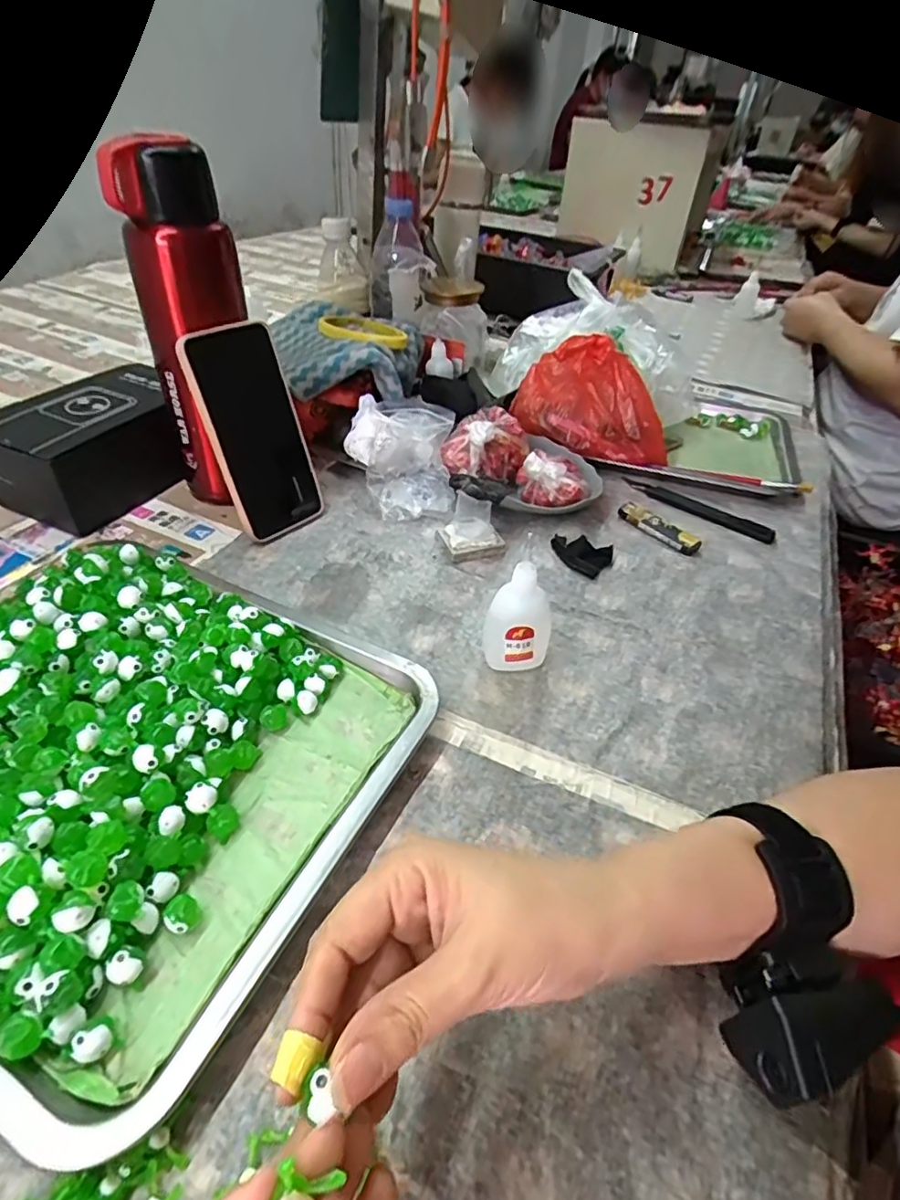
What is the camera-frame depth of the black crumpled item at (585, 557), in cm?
50.7
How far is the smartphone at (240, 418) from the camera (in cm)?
48.0
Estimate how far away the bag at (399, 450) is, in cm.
55.6
